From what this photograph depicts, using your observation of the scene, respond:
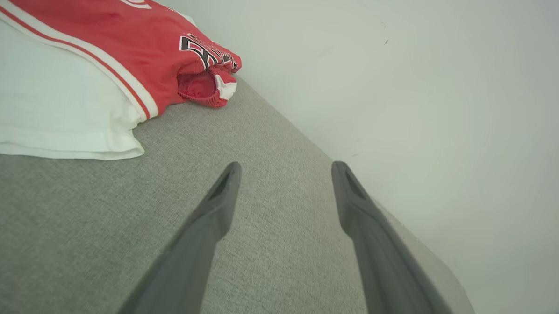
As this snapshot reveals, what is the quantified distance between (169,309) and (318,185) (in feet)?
1.073

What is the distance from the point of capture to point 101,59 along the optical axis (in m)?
0.196

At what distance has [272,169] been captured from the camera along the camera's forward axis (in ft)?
1.005

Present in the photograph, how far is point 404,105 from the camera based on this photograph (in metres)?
0.584

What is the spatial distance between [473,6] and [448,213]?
1.961 ft

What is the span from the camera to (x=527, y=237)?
72.2cm

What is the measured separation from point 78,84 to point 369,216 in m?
0.234

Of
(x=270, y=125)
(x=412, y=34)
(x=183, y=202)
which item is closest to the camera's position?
(x=183, y=202)

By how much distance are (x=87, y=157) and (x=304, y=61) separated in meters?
0.513

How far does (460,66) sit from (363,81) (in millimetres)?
229

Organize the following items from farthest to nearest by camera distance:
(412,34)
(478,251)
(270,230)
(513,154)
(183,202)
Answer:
(478,251), (513,154), (412,34), (270,230), (183,202)

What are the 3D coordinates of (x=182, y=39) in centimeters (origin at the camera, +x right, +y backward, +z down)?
(-10.9, -25.5, -13.4)

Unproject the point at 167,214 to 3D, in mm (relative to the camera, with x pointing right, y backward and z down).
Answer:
(-93, -184, 47)

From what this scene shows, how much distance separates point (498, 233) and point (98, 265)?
42.67 inches

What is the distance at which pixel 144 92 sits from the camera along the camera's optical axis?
0.209m

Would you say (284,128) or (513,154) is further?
(513,154)

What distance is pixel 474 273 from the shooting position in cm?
83.5

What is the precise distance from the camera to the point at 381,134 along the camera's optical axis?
2.065 ft

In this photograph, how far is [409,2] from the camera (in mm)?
481

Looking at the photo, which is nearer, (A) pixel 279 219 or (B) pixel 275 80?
(A) pixel 279 219

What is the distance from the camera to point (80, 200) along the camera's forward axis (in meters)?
0.153

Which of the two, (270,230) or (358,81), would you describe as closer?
(270,230)

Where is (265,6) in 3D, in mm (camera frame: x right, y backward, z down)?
(-33, -524, -351)
